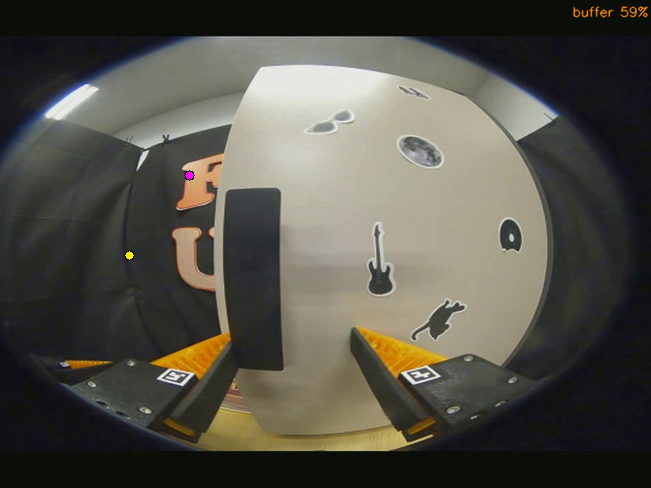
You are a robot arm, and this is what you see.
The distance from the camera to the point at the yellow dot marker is 57.9 cm.
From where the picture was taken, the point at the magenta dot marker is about 69.2 cm away.
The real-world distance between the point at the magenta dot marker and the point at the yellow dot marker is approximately 50.5 cm.
